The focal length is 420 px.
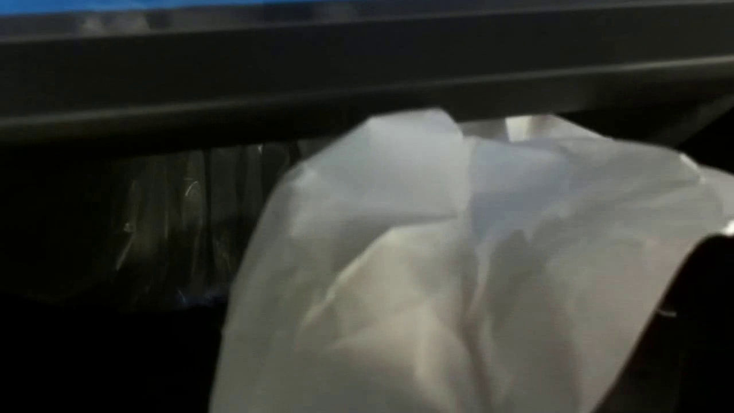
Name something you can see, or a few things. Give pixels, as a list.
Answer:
- crumpled white tissue (413, 246)

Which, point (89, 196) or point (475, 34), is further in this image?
point (89, 196)

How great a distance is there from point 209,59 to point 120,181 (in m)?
0.292

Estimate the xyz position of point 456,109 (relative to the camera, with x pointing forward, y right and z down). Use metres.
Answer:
(0.107, 0.022, -0.025)

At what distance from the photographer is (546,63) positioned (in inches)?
4.09

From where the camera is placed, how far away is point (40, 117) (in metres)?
0.082

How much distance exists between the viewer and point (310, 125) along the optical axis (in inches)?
3.91

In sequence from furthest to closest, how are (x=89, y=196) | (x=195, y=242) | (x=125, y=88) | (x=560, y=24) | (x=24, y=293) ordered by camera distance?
(x=195, y=242)
(x=89, y=196)
(x=24, y=293)
(x=560, y=24)
(x=125, y=88)

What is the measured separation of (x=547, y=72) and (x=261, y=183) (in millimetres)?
402

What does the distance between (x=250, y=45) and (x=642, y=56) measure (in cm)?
9.8

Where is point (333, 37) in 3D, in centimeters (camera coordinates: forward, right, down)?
(9.7, -0.8, -3.9)

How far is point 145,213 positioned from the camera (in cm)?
37.0

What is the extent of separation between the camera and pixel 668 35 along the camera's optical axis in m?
0.112

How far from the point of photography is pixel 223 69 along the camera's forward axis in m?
0.090

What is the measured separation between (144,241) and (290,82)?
1.100 feet

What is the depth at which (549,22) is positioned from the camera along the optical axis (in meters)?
0.107

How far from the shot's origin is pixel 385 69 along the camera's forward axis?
0.096 meters

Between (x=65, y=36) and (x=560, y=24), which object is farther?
(x=560, y=24)
